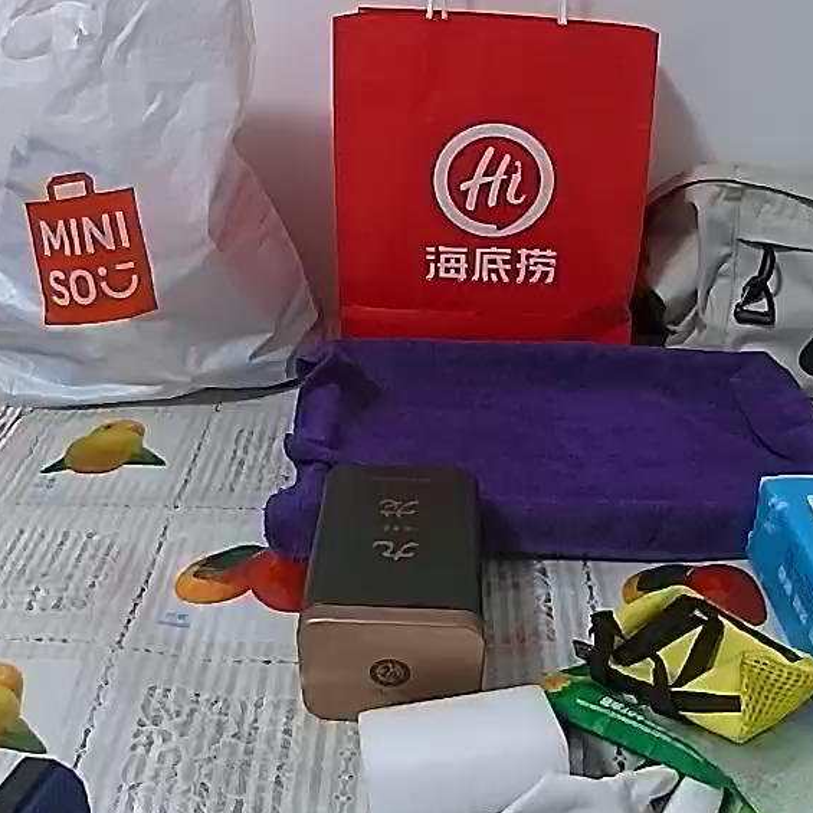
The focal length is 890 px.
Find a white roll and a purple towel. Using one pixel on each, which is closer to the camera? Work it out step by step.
White roll: at (448, 759), depth ~ 33.6 cm
Purple towel: at (616, 453), depth ~ 59.4 cm
Depths: 33.6 < 59.4
Closer to the camera: white roll
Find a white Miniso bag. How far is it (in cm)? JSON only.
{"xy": [135, 265], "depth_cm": 53.1}
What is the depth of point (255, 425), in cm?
60.7
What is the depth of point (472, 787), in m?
0.335
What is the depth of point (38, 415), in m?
0.605
